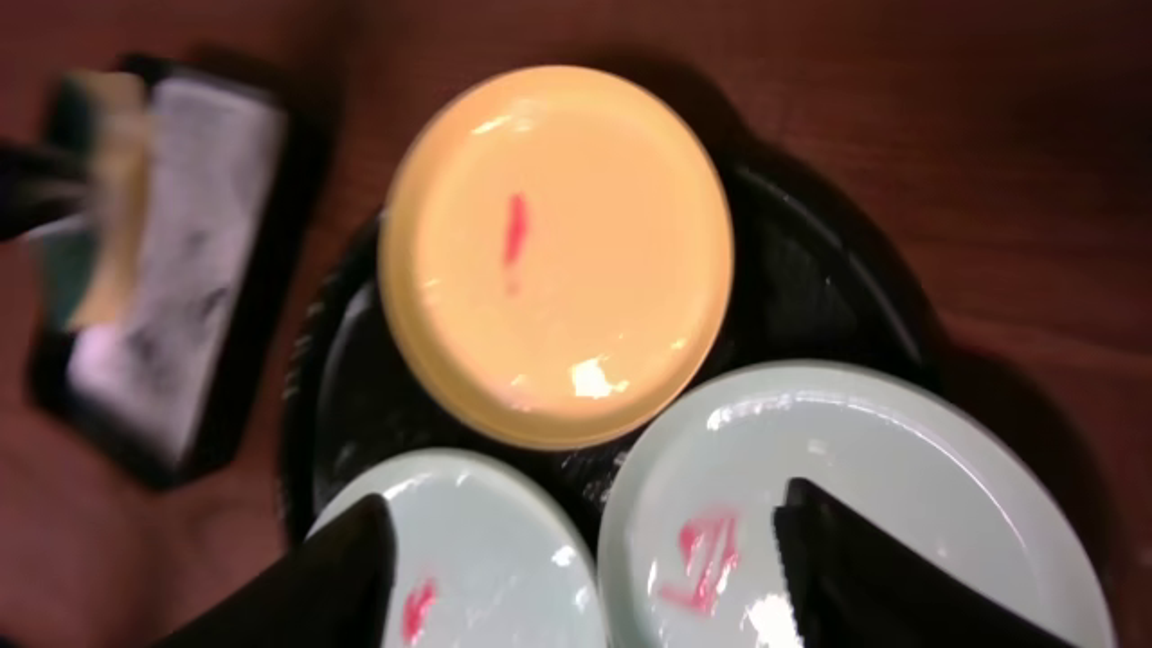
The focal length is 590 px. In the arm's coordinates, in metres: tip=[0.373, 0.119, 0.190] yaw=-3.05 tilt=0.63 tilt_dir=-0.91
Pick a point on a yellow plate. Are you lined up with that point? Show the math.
Yellow plate: pixel (558, 231)
Spot straight below the gripper: (718, 434)
Offset right in the image ≈ -0.077 m
Offset up in the image ≈ 0.098 m
Image right, in the arm's axes = (cos(yaw), sin(yaw)) = (cos(-3.05), sin(-3.05)) = (-0.996, -0.091)
Image up, in the arm's axes = (-sin(yaw), cos(yaw)) = (0.091, -0.996)
Move = offset right × image right + offset up × image up = -0.077 × (-0.996, -0.091) + 0.098 × (0.091, -0.996) = (0.086, -0.091) m
Goal = tip + move = (0.373, 0.119) + (0.086, -0.091) = (0.459, 0.028) m
Length of the move = √(0.086² + (-0.091)²) = 0.125 m
Lined up (within 0.02 m)? 0.125 ≥ 0.02, so no
